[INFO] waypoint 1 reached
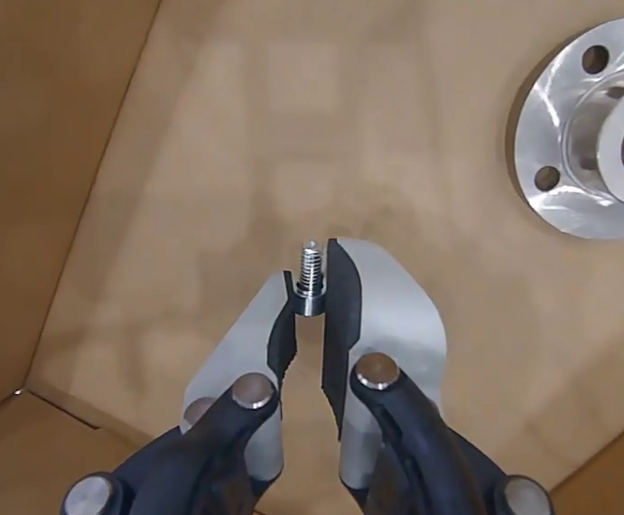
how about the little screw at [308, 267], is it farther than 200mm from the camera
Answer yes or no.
no
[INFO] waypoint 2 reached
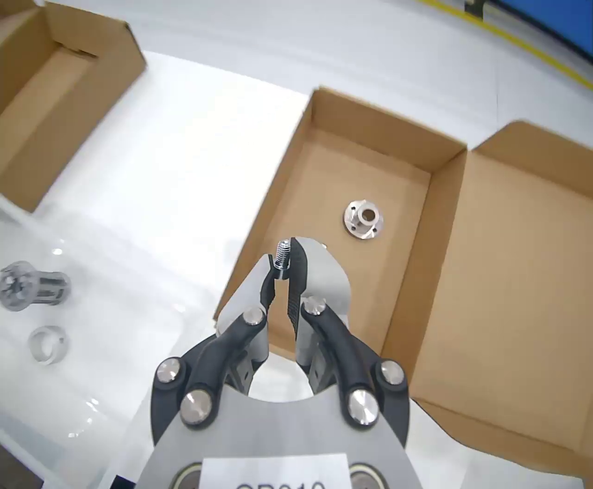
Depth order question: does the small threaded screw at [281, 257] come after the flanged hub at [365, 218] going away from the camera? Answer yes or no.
no
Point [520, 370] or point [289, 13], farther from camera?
point [289, 13]
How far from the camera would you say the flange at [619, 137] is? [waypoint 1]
91mm
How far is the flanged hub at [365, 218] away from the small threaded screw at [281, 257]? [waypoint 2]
207mm
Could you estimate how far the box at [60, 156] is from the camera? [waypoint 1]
111mm
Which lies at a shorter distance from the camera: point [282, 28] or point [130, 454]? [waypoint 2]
point [130, 454]
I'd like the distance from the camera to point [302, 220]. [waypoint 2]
297mm
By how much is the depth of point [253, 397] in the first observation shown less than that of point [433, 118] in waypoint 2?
796mm
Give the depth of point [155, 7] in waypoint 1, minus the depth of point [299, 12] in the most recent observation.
-856mm
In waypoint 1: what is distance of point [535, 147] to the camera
105mm
